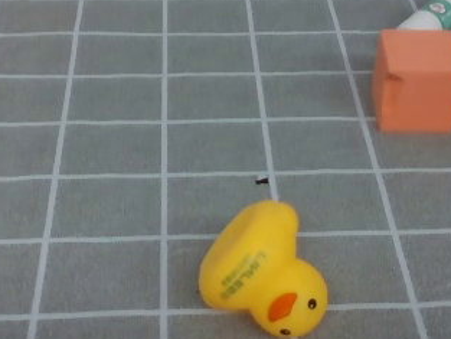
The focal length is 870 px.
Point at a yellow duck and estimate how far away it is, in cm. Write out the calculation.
Pixel: (252, 270)
Opposite edges: (216, 241), (328, 291)
Apparent span = √((328 − 216)² + (291 − 241)²) = 123 px
True span ≈ 4.7 cm
Distance from the camera = focal length × true span / apparent span = 870 × 4.7 / 123 = 33.2 cm
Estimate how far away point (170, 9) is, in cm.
51.5
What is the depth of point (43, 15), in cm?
50.7
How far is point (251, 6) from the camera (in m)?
0.520
